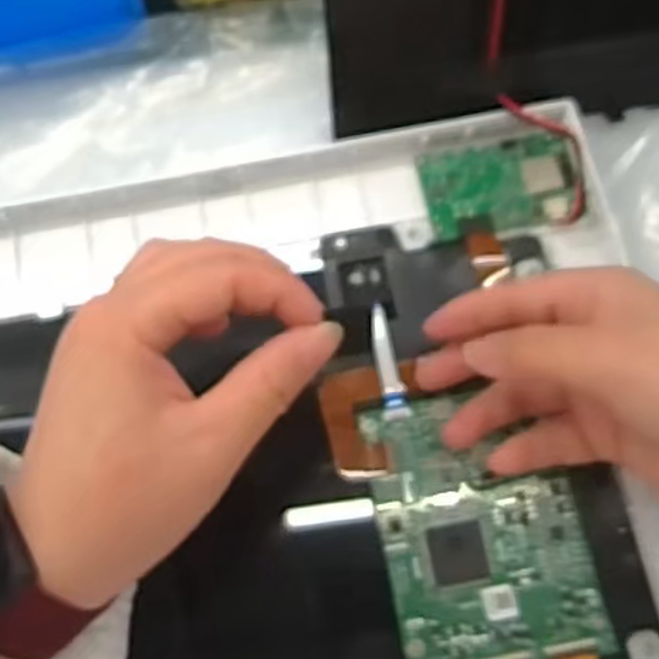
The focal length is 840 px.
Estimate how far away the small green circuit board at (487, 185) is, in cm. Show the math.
Endpoints: (423, 202), (575, 168)
True span ≈ 6.5 cm
Span in pixels = √((575 - 423)² + (202 - 168)²) = 156 px
Distance from the camera = focal length × true span / span in pixels = 840 × 6.5 / 156 = 35.0 cm
